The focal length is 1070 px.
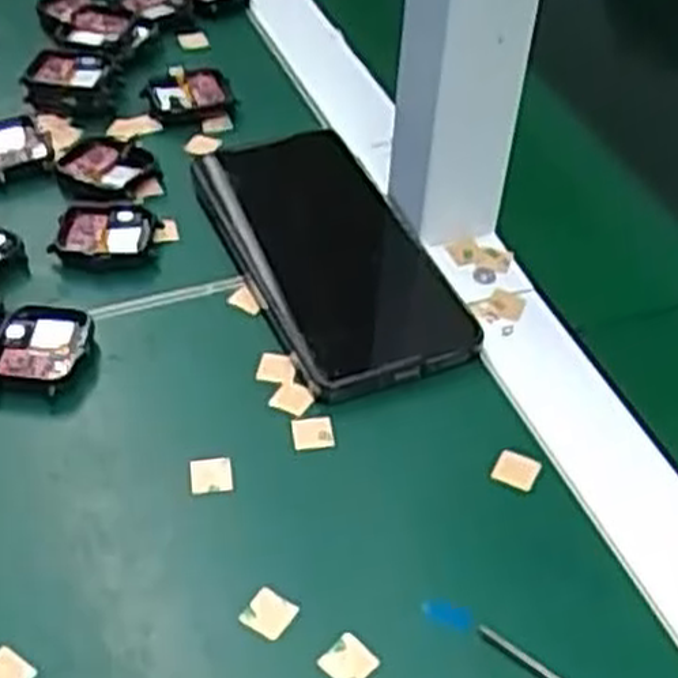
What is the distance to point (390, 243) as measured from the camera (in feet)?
1.665

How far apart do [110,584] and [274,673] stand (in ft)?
0.220

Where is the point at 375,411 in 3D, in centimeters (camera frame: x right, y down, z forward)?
(1.5, 3.0, 43.4)

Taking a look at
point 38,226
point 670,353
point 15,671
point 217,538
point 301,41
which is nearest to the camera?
point 15,671

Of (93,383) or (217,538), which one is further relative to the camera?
(93,383)

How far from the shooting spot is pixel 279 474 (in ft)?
1.341

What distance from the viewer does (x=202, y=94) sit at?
0.581 metres

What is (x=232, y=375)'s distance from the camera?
0.442 meters

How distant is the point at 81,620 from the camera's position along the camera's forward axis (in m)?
0.356

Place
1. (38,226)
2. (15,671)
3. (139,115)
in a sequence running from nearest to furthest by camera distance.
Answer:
(15,671) < (38,226) < (139,115)

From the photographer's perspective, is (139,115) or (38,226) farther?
(139,115)

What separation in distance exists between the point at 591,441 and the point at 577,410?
0.016 meters

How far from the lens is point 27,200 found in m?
0.520

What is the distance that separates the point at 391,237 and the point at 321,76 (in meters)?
0.201

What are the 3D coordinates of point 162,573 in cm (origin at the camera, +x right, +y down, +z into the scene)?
(-6.2, 8.2, 36.8)

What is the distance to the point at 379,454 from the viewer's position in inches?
16.41

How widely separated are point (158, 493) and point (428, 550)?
0.336 feet

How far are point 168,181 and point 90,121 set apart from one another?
3.07 inches

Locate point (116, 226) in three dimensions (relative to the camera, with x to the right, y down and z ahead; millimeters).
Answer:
(-103, -52, 497)

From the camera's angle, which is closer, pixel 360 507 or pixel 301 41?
pixel 360 507

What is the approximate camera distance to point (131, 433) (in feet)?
1.370

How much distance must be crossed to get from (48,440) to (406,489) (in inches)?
5.66

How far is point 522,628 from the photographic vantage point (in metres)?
0.361
